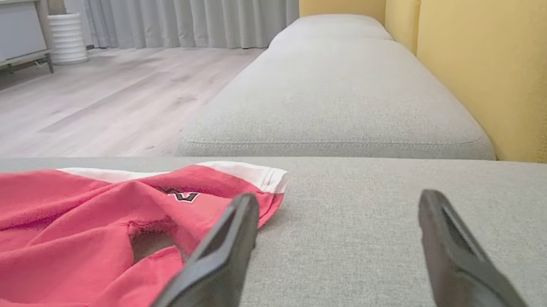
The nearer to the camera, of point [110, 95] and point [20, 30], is point [110, 95].
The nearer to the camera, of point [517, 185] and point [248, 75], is point [517, 185].
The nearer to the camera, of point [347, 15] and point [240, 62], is point [347, 15].
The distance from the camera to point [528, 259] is 0.27 metres.
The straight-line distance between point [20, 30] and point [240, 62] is 1.40 metres.
